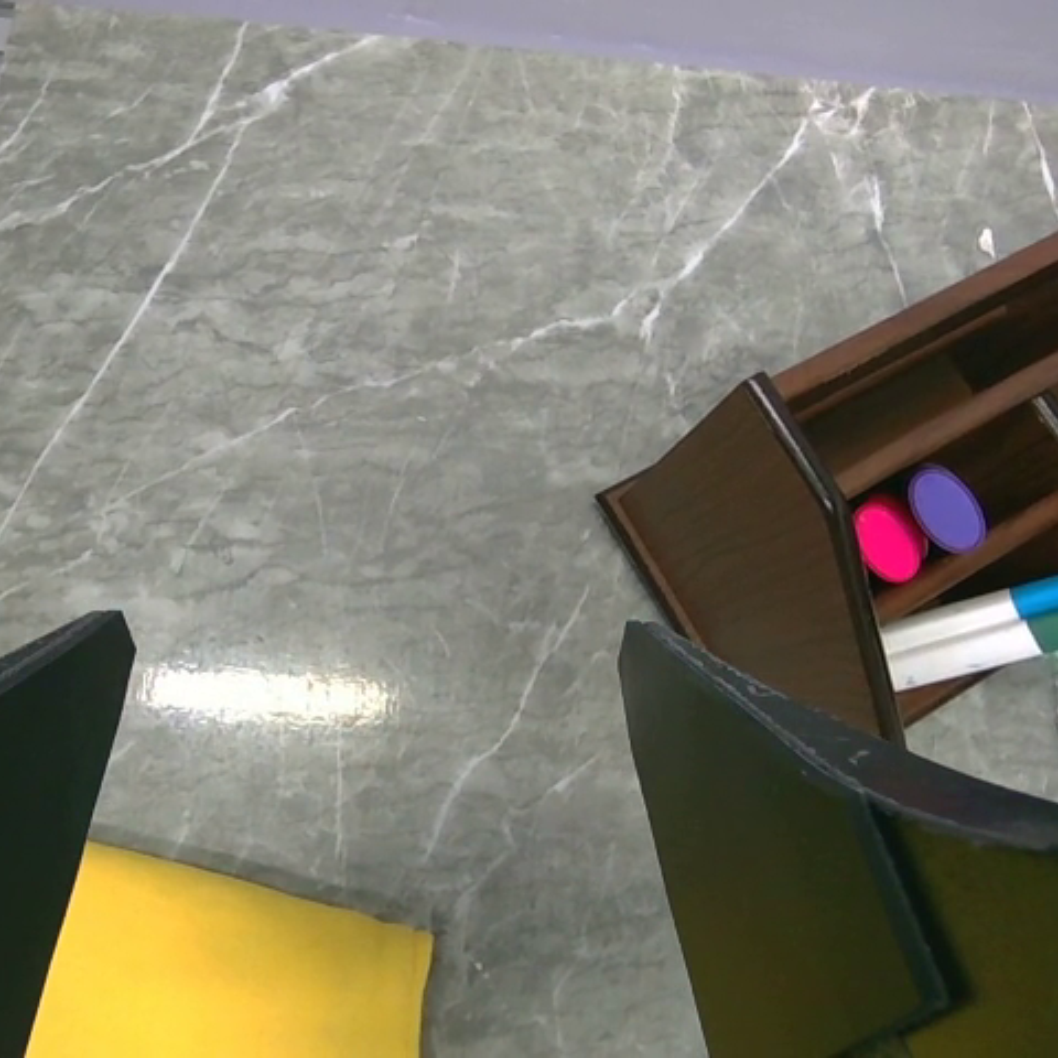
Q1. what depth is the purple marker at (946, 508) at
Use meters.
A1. Approximately 0.245 m.

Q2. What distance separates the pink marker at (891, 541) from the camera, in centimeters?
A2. It's about 26.6 cm away.

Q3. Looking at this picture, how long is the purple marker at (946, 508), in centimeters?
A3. Best guess, 2.7 cm.

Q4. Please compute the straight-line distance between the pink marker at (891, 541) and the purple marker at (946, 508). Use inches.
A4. About 0.9 in, straight-line.

